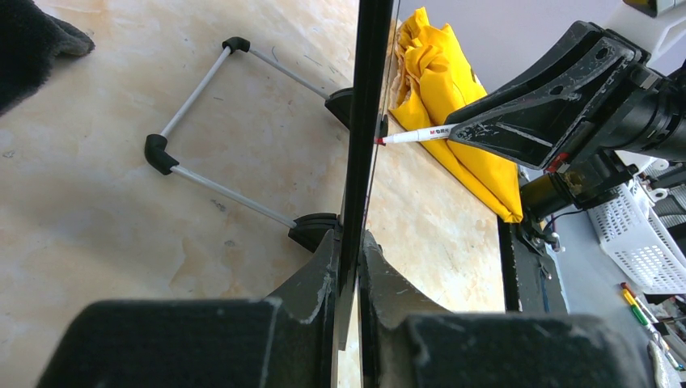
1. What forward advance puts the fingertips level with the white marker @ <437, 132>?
14.1 centimetres
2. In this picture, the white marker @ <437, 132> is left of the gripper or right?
right
